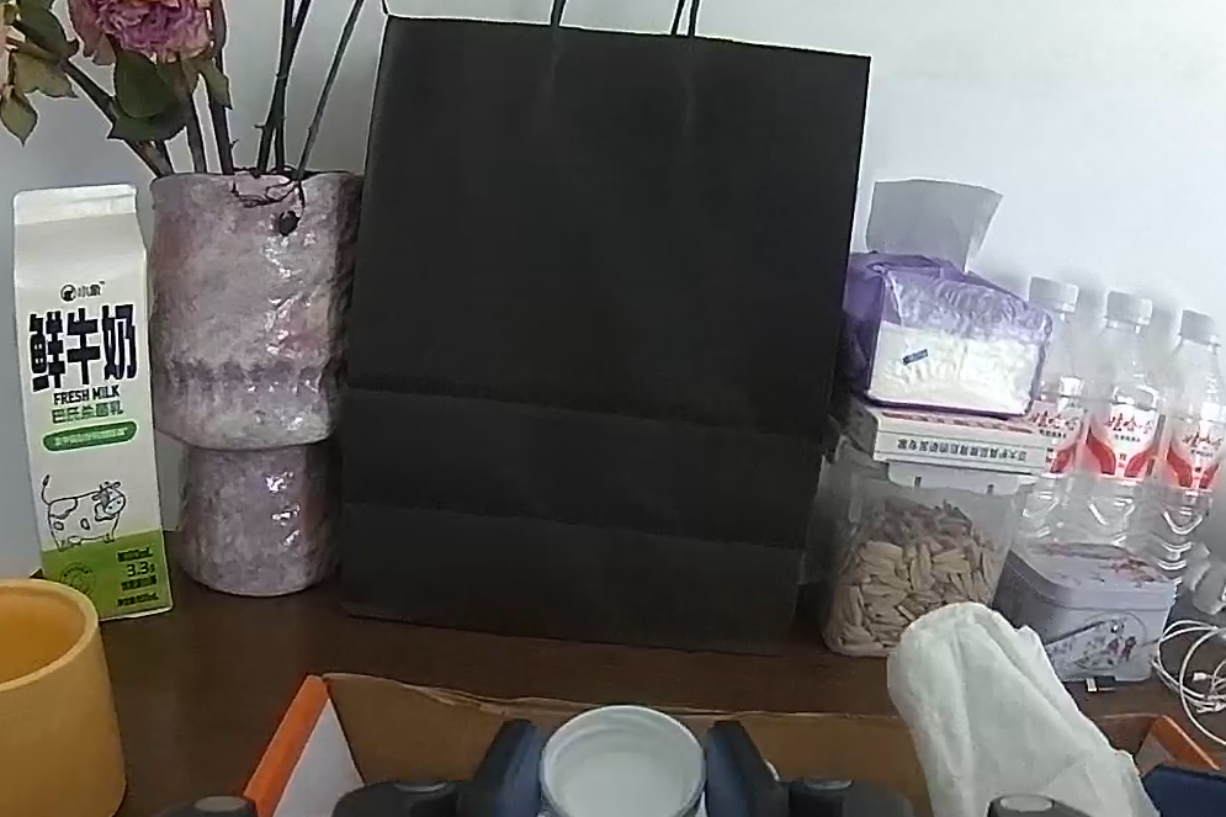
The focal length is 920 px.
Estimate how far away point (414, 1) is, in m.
0.49
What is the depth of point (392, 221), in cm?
44.3
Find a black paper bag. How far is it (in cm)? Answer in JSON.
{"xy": [606, 232], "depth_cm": 44.8}
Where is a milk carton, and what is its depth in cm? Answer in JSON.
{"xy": [79, 249], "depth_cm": 39.1}
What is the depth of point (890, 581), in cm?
49.3
